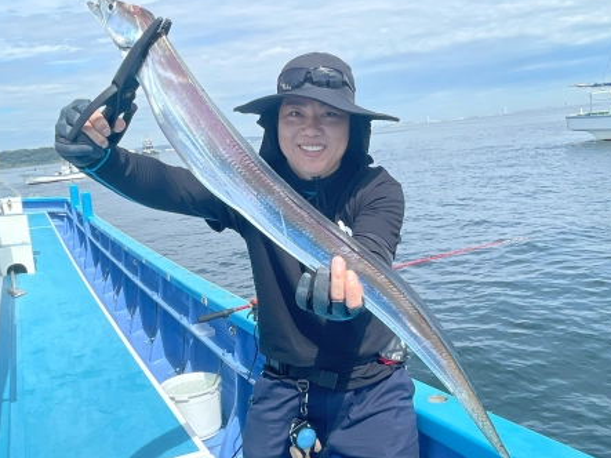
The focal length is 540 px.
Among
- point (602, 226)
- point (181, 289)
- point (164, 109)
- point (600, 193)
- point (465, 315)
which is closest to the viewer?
point (164, 109)

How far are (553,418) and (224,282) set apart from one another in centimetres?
1016

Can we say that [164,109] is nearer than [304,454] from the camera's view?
Yes

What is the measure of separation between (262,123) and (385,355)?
4.55 ft

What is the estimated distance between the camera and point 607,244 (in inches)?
595

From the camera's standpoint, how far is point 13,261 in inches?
349

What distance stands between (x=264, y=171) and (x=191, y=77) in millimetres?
502

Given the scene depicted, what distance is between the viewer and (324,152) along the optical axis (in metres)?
2.73

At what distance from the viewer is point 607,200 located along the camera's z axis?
21564 mm

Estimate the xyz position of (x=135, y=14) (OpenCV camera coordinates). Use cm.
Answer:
(-72, -91, 225)

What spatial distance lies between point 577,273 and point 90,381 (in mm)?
11479

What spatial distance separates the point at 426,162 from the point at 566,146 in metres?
11.4

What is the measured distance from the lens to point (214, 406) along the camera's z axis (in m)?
4.60

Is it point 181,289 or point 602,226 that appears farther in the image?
point 602,226

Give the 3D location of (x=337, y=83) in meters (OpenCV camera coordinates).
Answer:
(0.15, -0.72, 2.67)

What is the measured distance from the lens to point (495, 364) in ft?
29.7

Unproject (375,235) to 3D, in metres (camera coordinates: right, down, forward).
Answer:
(0.32, 0.03, 2.53)

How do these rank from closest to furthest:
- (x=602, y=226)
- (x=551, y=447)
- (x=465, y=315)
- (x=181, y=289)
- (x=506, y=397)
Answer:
(x=551, y=447) < (x=181, y=289) < (x=506, y=397) < (x=465, y=315) < (x=602, y=226)

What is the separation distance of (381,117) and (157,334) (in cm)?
469

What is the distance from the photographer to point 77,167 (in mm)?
2389

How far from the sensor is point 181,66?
221cm

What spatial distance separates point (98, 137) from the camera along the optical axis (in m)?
2.35

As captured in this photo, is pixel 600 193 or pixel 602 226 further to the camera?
pixel 600 193
